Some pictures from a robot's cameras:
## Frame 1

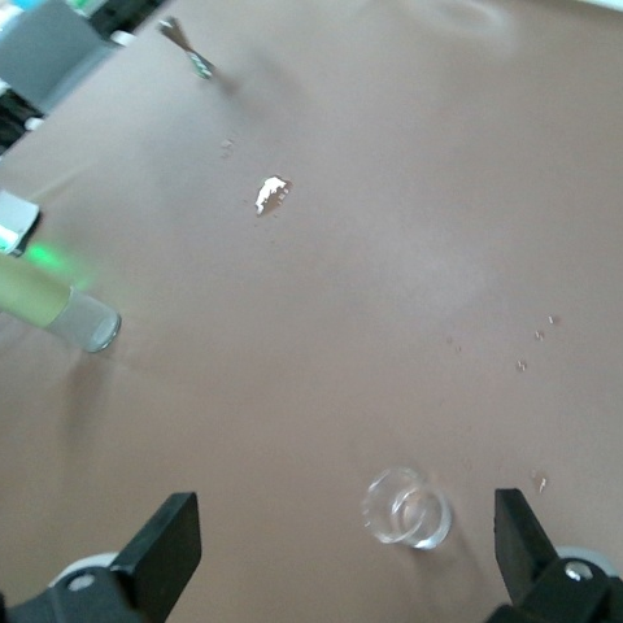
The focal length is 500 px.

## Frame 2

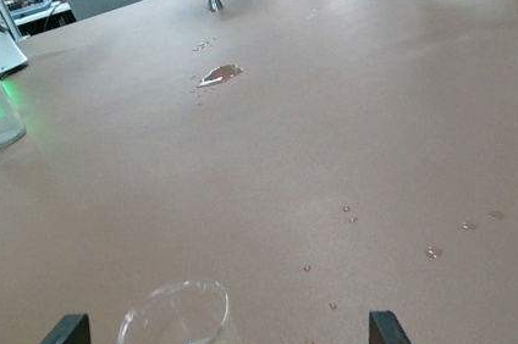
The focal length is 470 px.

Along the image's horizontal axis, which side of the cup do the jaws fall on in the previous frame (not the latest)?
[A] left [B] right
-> [A]
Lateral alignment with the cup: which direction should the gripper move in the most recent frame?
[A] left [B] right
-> [A]
